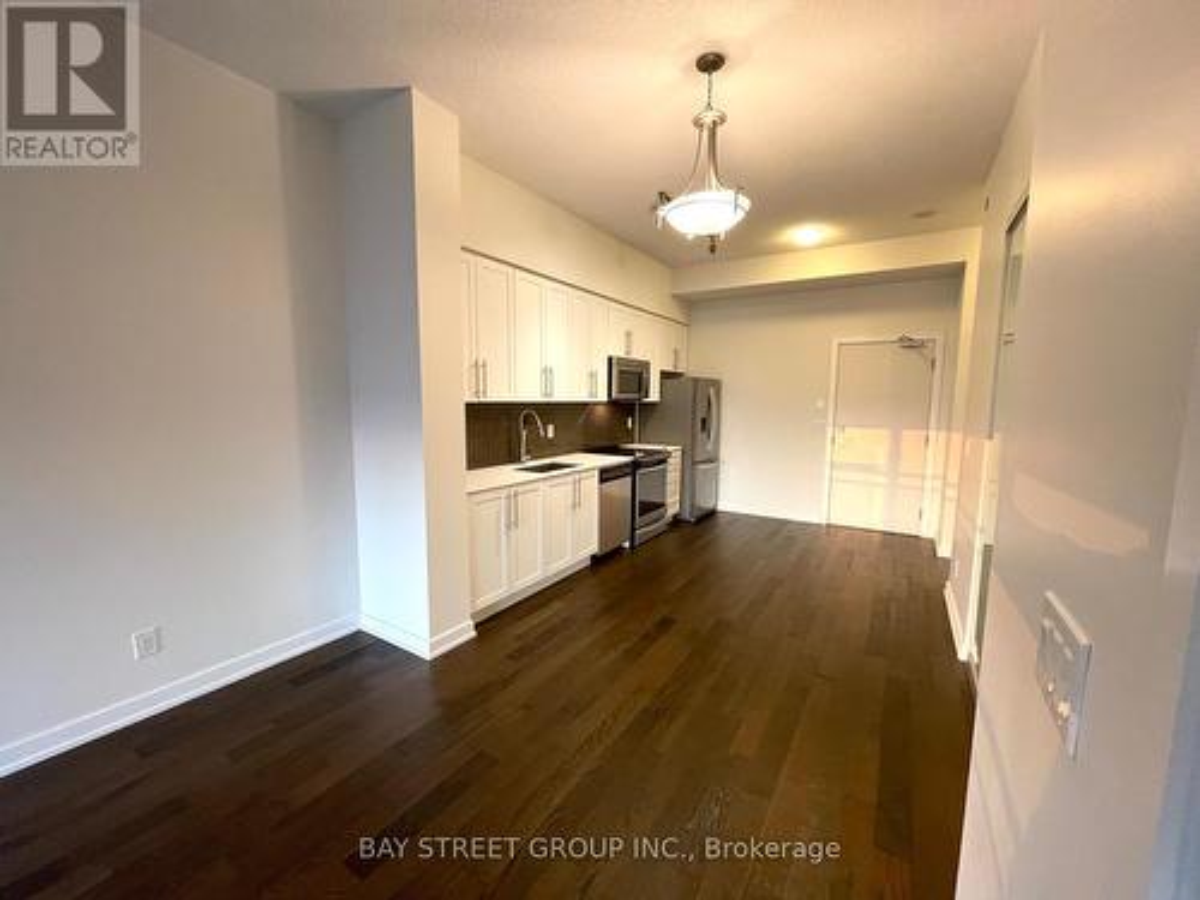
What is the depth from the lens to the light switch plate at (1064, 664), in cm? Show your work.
Opposite edges: (1047, 590), (1072, 757)
Physical size across the line of sight ≈ 20.1 cm
Size in pixels = √((1072 - 1047)² + (757 - 590)²) = 169 px
Focal length ≈ 490 px
Depth = focal length · physical size / size in pixels = 490 · 20.1 / 169 = 58.3 cm
